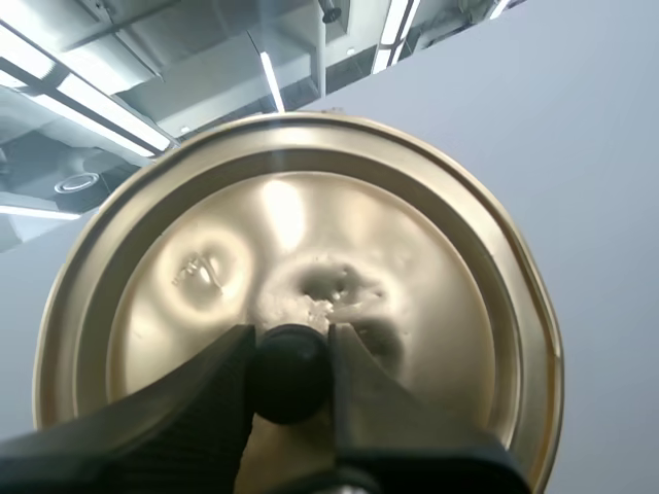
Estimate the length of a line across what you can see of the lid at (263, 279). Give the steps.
True size ≈ 16.7 cm
Edge pixels: (69, 256), (552, 315)
Size in pixels = √((552 - 69)² + (315 - 256)²) = 487 px
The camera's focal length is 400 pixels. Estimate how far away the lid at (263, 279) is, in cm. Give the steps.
Depth = focal length × true size / size in pixels = 400 × 16.7 / 487 = 13.7 cm
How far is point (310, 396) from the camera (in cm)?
11.7
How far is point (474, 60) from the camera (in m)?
0.217
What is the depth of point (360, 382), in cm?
8.5
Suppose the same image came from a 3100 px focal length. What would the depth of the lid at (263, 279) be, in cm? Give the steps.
Depth = focal length × true size / size in pixels = 3100 × 16.7 / 487 = 106.3 cm
